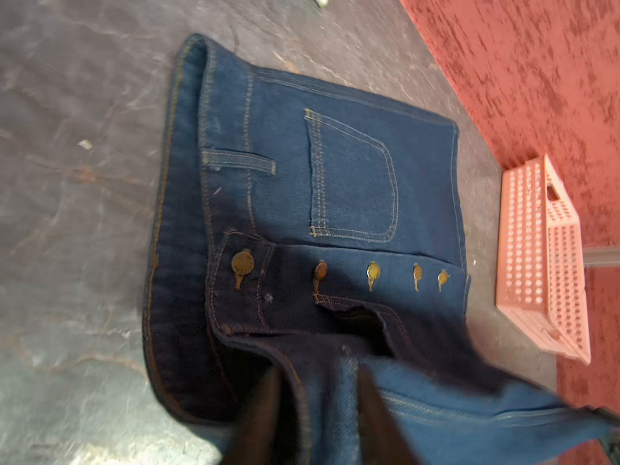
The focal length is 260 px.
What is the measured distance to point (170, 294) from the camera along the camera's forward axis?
18.4cm

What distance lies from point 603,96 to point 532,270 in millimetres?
314

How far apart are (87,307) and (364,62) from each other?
386 mm

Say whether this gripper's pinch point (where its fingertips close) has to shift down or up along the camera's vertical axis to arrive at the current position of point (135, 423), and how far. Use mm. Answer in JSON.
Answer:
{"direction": "down", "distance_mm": 62}

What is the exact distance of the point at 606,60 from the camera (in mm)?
410

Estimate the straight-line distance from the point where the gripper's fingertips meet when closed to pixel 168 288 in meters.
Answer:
0.135

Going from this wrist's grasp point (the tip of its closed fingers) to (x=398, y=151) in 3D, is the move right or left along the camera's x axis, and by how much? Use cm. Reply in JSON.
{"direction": "right", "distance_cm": 12.0}

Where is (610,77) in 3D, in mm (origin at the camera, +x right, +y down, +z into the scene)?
(506, -244, 423)

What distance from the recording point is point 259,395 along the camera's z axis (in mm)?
79

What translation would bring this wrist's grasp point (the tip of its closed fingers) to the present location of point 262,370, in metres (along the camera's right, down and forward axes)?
(-0.031, 0.030, 0.069)

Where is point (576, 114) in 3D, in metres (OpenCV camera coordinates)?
(0.511, -0.212, 0.485)

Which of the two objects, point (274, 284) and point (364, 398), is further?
point (274, 284)

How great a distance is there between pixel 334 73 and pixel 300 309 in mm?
263

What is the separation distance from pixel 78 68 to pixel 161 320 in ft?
0.543

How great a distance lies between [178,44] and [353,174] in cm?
19.4

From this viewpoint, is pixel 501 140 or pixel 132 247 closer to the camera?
pixel 132 247

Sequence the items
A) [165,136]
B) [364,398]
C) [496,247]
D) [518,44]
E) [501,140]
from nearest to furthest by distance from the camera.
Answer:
1. [364,398]
2. [165,136]
3. [518,44]
4. [496,247]
5. [501,140]

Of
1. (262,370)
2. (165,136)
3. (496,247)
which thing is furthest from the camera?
(496,247)

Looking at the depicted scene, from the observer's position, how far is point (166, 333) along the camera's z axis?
0.589 feet

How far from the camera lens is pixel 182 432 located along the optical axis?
0.595 feet

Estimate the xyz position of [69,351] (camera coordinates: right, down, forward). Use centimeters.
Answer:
(-13.9, 6.5, 15.6)

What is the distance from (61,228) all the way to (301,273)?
164 millimetres

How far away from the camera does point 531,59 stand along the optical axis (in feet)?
1.473

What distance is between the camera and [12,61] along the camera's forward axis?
15.9 cm

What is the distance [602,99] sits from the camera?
1.476 ft

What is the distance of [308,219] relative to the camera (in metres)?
0.253

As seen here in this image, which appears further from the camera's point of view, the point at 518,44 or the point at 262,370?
the point at 518,44
